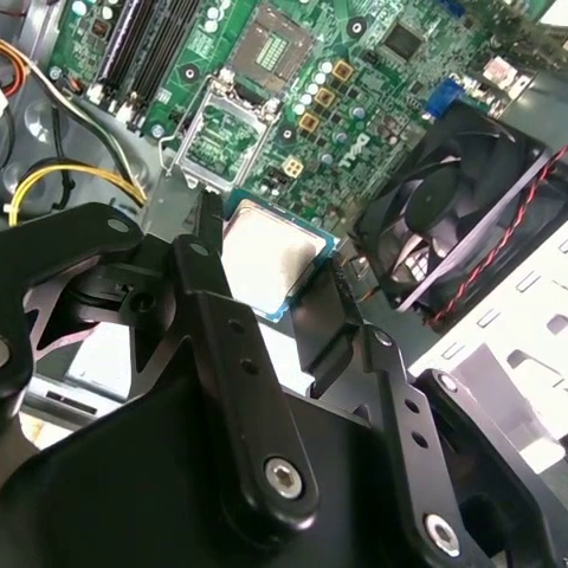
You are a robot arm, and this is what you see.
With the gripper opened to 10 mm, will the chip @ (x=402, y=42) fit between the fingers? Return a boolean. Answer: False
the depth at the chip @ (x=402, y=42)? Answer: About 285 mm from the camera.
